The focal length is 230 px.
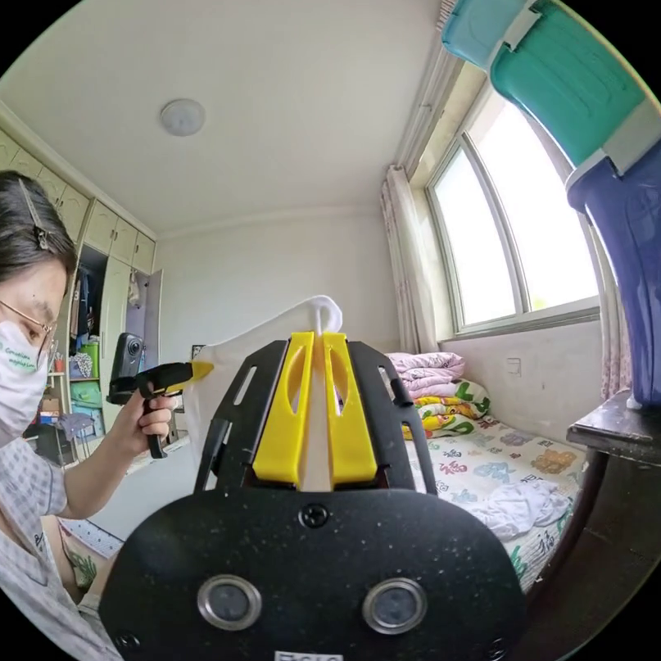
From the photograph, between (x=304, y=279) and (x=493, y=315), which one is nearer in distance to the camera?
(x=493, y=315)

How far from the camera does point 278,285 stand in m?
3.585

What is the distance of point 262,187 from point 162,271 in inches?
92.08

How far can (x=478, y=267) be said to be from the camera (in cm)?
226.9

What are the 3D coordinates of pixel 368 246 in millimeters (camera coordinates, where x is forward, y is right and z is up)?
(3677, 642, 1394)

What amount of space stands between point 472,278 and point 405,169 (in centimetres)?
182.4

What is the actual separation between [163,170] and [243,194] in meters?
1.346

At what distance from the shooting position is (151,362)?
3167 mm

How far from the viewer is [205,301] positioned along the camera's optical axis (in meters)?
3.530

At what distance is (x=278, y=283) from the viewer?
3.588 metres

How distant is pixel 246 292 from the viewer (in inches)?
140.54

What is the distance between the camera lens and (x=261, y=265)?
3633 mm

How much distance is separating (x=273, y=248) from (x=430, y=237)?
8.069 ft

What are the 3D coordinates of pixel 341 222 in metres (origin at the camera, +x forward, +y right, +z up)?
(3.749, 0.196, 1.855)

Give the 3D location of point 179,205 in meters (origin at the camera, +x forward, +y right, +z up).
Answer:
(3.156, -2.558, 2.204)

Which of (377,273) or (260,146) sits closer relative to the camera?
(260,146)

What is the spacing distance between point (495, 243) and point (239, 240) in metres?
3.763

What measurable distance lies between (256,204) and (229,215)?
0.587 metres

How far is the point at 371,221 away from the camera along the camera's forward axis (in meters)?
3.753

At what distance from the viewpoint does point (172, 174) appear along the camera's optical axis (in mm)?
2465

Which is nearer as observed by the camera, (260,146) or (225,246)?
(260,146)
